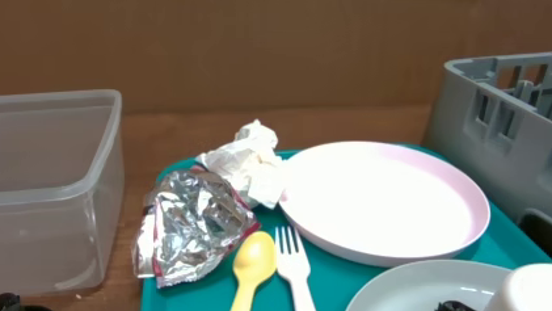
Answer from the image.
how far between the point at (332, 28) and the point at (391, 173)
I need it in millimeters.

233mm

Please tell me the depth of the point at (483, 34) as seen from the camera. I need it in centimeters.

61.2cm

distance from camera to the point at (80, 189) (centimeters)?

25.6cm

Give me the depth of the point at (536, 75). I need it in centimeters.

52.4cm

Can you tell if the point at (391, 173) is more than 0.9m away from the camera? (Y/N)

N

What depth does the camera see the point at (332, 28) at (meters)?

0.582m

